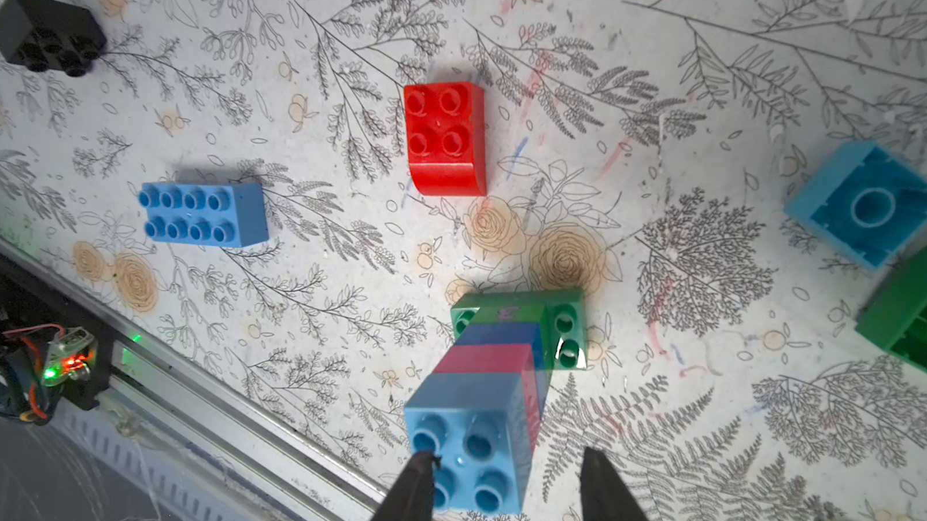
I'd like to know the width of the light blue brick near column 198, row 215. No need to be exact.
Roughly 3cm.

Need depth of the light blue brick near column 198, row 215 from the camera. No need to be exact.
Roughly 22cm.

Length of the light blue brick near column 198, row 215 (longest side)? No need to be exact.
Roughly 7cm.

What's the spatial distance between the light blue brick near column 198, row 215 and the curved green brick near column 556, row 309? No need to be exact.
Roughly 20cm.

